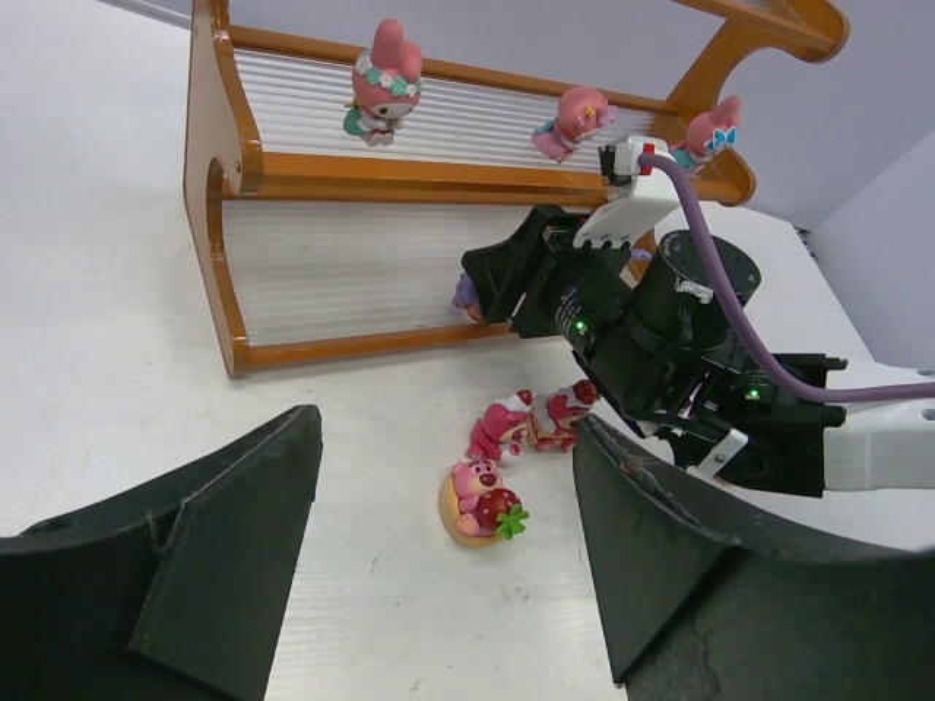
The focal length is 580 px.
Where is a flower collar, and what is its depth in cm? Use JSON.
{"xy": [401, 88], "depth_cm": 34.0}
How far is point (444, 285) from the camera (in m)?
0.551
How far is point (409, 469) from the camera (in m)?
0.430
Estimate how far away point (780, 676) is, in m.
0.057
